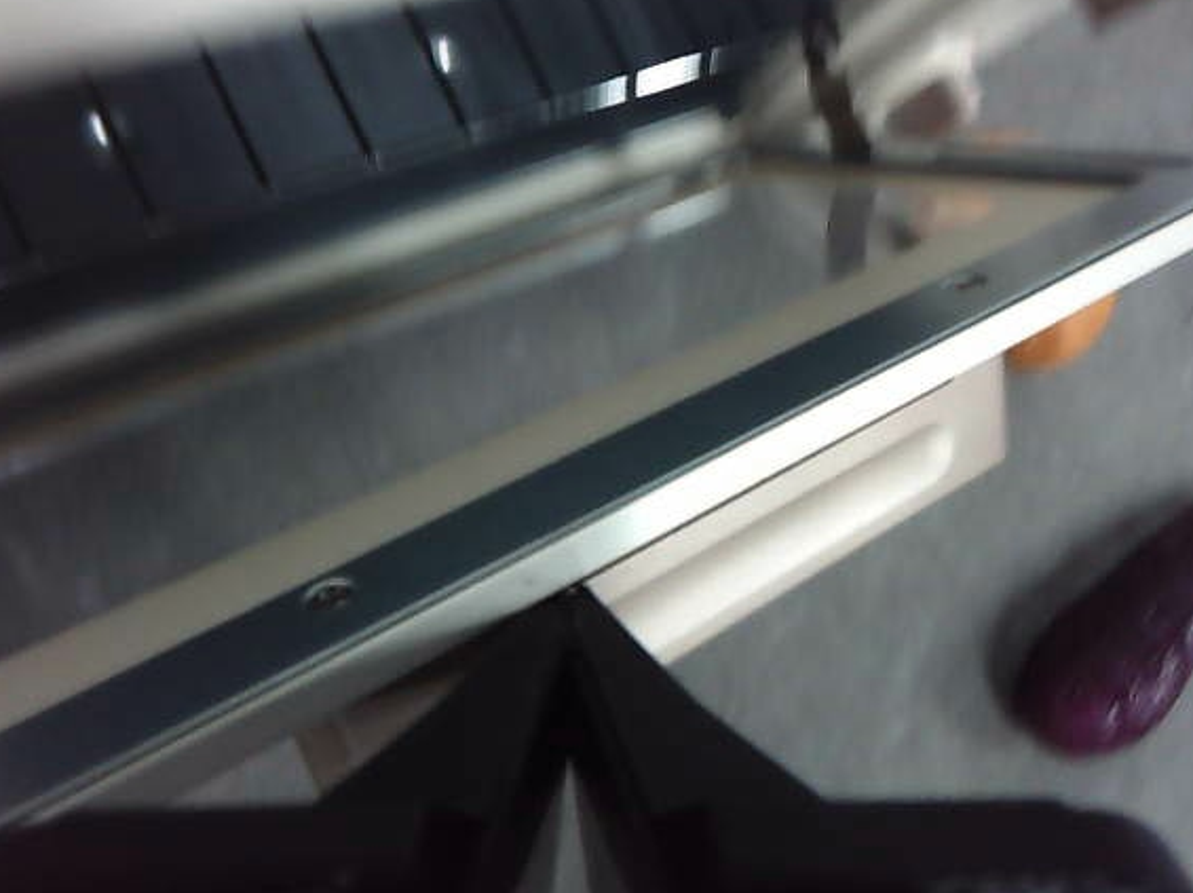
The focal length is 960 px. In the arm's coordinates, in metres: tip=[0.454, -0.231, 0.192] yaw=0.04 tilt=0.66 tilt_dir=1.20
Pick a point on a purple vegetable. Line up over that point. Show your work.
Purple vegetable: pixel (1105, 672)
Spot straight below the gripper: (392, 660)
Gap right in the image ≈ 0.245 m
Gap up in the image ≈ -0.006 m
Image right, in the arm's axes = (cos(yaw), sin(yaw)) = (cos(0.04), sin(0.04)) = (0.999, 0.040)
Image up, in the arm's axes = (-sin(yaw), cos(yaw)) = (-0.040, 0.999)
Move = gap right · image right + gap up · image up = 0.245 · (0.999, 0.040) + (-0.006) · (-0.040, 0.999) = (0.245, 0.004) m
New position = tip + move = (0.454, -0.231) + (0.245, 0.004) = (0.699, -0.227) m
Length of the move = √(0.245² + 0.004²) = 0.245 m
Lined up already (within 0.02 m)? 0.245 ≥ 0.02, so no
